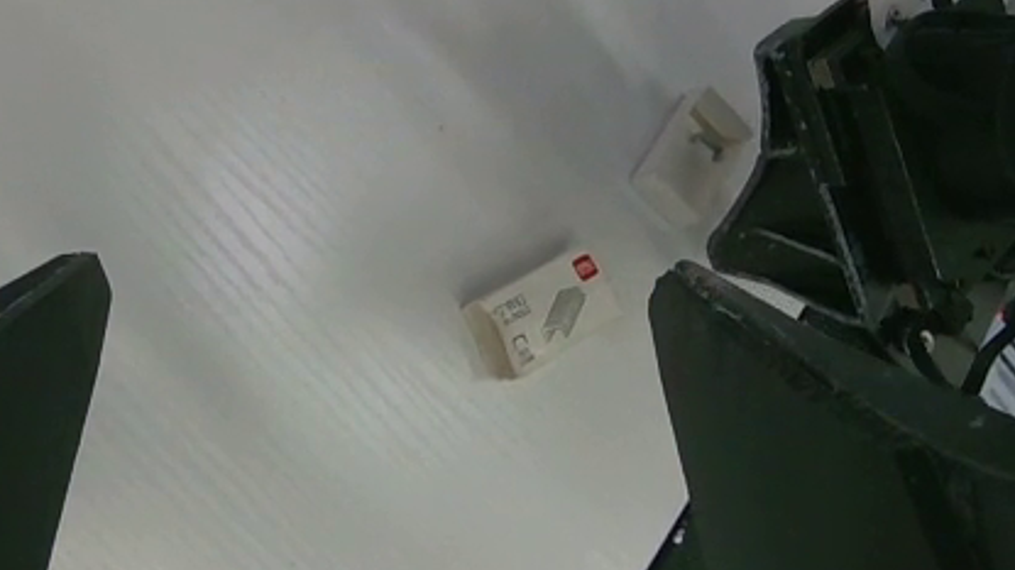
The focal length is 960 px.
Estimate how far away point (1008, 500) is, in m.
0.064
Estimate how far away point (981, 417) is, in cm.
8.6
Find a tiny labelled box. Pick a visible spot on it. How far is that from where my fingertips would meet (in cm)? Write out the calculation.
Where the fingertips would meet: at (373, 286), depth ≈ 14.9 cm
Tiny labelled box: at (563, 302), depth ≈ 34.2 cm
Forward = object depth − fingertip depth = 34.2 − 14.9 = 19.3 cm
Right of the fingertips ≈ 6.9 cm
Down from the fingertips ≈ 3.1 cm
Distance = √(forward² + right² + down²) = √(19.3² + 6.9² + 3.1²) = 20.7 cm
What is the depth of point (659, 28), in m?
0.408
